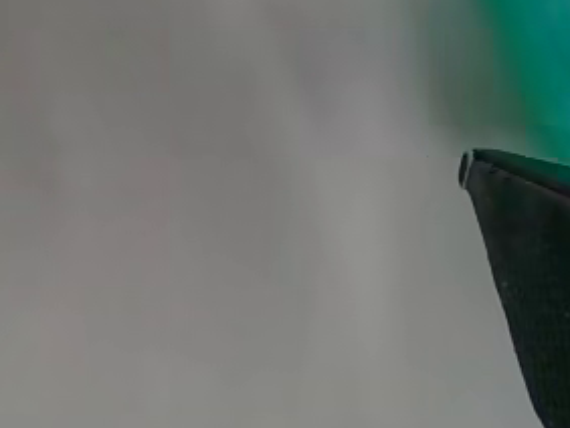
Of the two, the surface at (x=263, y=23) and the surface at (x=277, y=426), which one is farther back?
The surface at (x=263, y=23).
How far does the surface at (x=253, y=39) lie from the point of view of this shot?
Roughly 19.5cm.
The surface at (x=532, y=311) — depth?
Roughly 9.2cm.
Would you say the surface at (x=562, y=249) is behind the surface at (x=257, y=53), depth-wise, from the camera's view?
No.
